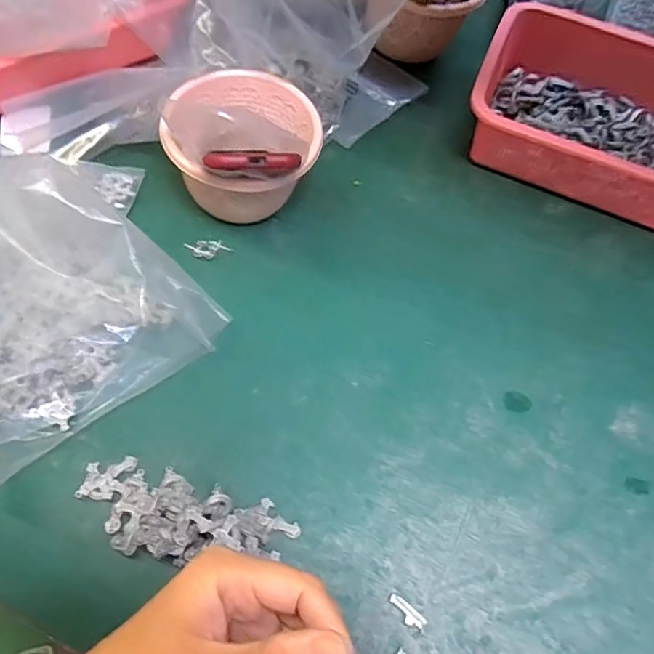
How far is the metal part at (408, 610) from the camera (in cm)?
37.6
